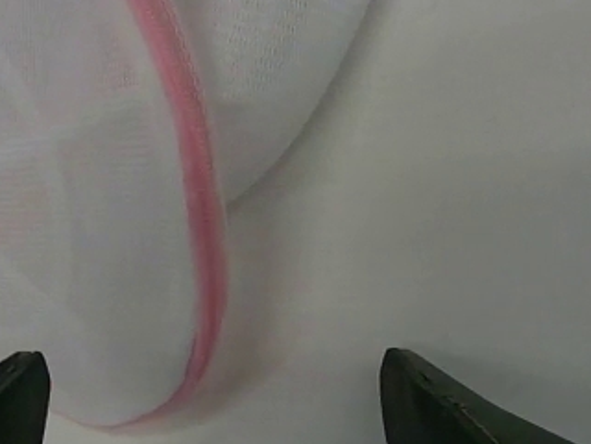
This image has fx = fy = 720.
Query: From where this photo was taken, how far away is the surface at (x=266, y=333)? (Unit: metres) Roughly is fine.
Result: about 0.18 metres
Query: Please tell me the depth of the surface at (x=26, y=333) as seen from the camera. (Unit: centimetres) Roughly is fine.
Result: about 18 centimetres
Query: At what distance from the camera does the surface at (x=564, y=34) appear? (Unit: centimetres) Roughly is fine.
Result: about 15 centimetres
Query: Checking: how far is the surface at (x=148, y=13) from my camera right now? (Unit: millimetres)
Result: about 139 millimetres
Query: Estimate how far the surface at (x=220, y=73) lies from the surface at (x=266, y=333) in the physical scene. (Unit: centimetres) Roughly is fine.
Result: about 6 centimetres
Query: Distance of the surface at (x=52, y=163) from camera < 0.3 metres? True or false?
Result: true
